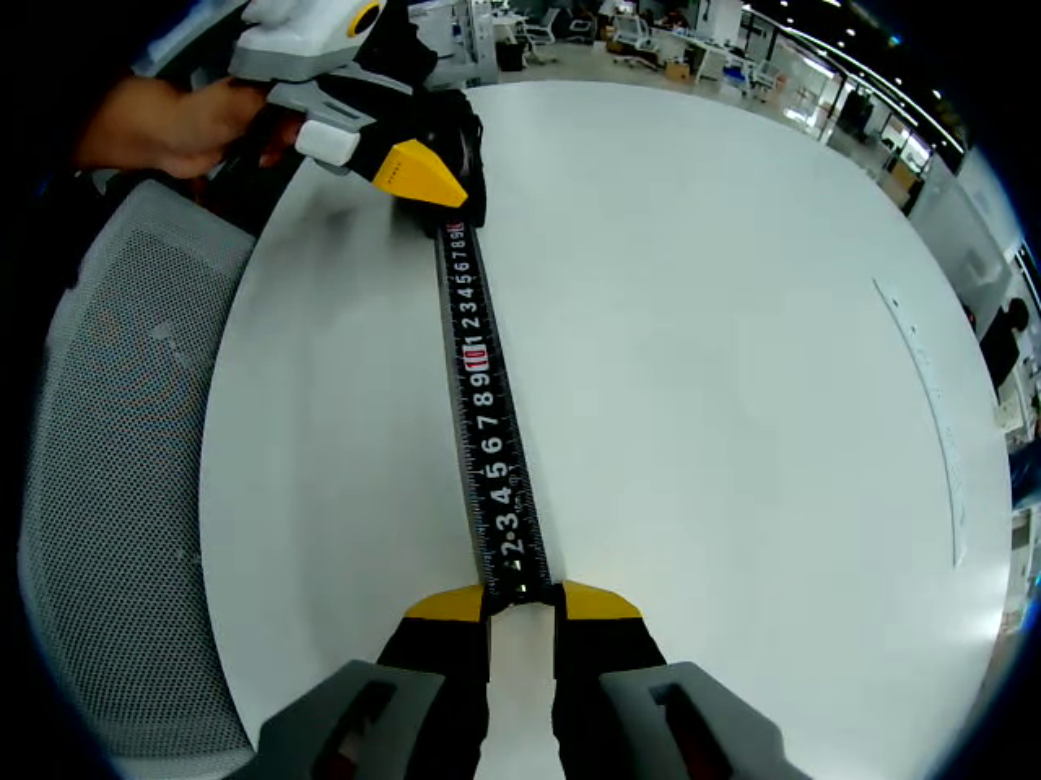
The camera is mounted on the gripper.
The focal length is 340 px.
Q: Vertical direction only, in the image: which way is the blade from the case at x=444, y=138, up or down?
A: Down.
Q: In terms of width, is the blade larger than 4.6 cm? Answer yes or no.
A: No.
